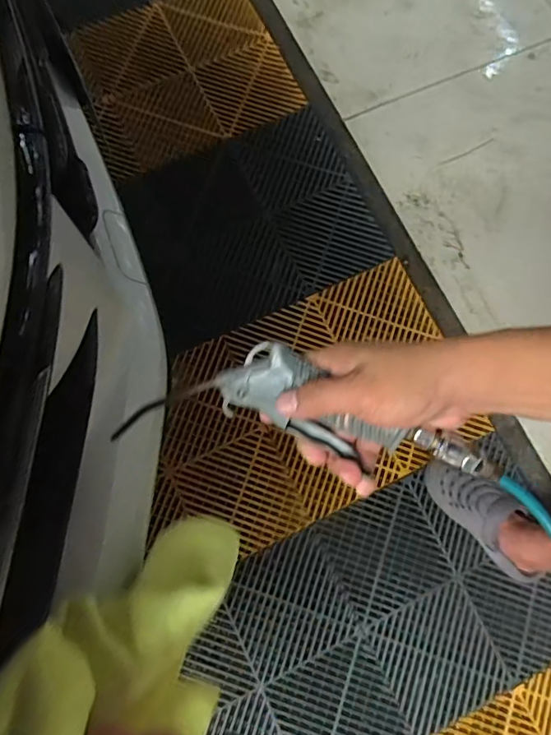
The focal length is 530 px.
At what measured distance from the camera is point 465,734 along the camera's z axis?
887 mm

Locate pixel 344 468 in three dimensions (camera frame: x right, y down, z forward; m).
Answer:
(0.047, 0.069, 0.358)

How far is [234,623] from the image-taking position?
909 mm

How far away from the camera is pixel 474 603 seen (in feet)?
3.083

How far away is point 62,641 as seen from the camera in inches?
13.06

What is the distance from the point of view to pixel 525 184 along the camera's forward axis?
1.115m

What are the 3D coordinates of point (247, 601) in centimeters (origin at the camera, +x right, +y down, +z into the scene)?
(-5.0, 41.0, 92.0)

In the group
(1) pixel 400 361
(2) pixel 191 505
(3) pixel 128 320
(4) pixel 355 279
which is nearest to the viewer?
(1) pixel 400 361

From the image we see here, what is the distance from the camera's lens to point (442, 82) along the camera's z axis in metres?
1.174

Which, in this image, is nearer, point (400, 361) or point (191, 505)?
point (400, 361)

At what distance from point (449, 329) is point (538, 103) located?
57.4 cm

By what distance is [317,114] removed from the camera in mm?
1144

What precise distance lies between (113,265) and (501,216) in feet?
2.949

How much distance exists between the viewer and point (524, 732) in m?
0.892

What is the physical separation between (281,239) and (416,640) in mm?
784

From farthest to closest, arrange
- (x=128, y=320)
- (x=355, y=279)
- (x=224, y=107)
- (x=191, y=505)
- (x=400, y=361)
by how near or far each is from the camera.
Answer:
1. (x=224, y=107)
2. (x=355, y=279)
3. (x=191, y=505)
4. (x=128, y=320)
5. (x=400, y=361)

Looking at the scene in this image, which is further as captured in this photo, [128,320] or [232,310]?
[232,310]

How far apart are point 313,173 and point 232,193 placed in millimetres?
177

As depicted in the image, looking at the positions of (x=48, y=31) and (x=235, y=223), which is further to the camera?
(x=235, y=223)

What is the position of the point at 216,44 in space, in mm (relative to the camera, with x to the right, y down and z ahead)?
(-133, -729, 1186)

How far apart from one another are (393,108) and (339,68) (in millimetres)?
151

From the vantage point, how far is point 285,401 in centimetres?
34.0

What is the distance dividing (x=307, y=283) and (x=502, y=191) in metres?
0.468
